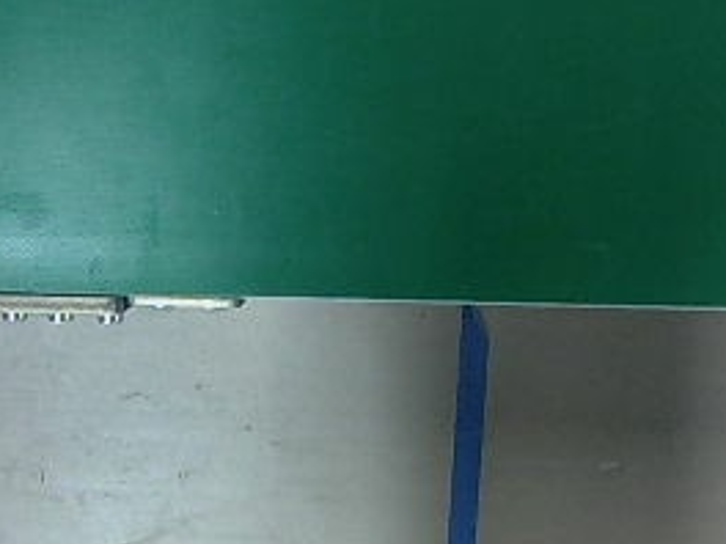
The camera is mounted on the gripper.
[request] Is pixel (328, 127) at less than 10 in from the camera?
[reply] no
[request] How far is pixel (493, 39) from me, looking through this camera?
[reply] 15 in
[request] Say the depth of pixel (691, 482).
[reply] 18 in
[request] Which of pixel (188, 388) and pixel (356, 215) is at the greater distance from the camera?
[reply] pixel (188, 388)
